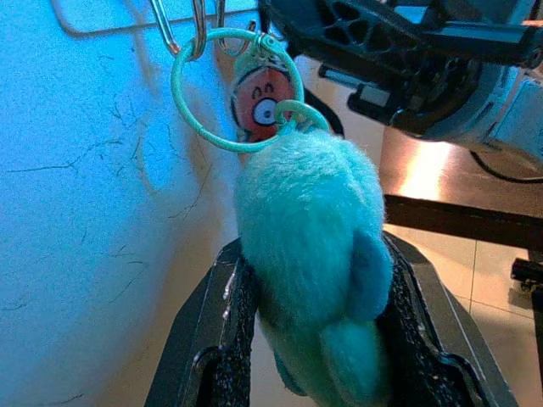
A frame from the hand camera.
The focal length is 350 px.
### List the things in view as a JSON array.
["teal plush toy", "pale green ring", "one-eyed charm", "metal hooks", "black gripper fingers", "robotic arm part", "scuffed pale panel", "tiled floor"]

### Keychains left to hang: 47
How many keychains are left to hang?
47 keychains

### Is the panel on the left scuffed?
Yes, it has dark marks.

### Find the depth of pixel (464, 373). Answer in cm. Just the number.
6.0

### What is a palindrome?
A palindrome is a word or phrase that reads the same forwards and backwards.

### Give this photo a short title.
Plush keychain at the gripper

